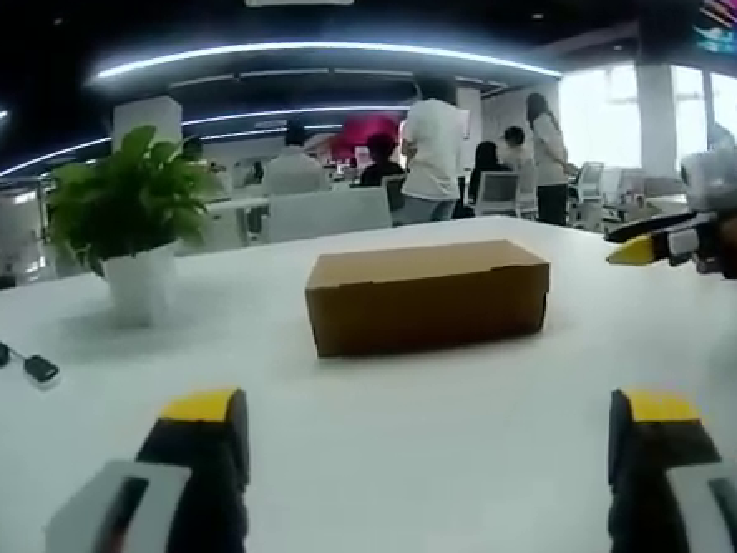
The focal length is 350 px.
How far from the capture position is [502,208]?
3136 millimetres

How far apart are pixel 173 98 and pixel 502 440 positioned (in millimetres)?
6505

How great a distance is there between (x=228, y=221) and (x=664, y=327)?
3.058 metres

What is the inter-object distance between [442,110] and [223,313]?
1.879 m

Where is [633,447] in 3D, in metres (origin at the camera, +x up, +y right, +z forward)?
(-0.048, 0.067, 0.065)

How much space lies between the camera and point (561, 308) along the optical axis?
0.483 meters

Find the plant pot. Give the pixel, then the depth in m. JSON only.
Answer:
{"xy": [140, 286], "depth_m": 0.517}

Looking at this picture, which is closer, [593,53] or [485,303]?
[485,303]

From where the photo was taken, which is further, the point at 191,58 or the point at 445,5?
the point at 191,58

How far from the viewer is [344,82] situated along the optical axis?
5.299 m

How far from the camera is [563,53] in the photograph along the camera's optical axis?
3.911 meters

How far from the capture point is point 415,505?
0.210 meters

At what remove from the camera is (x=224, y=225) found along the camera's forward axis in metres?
2.866

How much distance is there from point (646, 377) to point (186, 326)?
658 mm

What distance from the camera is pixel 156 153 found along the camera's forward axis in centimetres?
49.6

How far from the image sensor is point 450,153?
2.047m

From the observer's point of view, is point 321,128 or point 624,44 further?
point 321,128

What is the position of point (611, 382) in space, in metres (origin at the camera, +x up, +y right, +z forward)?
(-0.119, 0.247, 0.290)
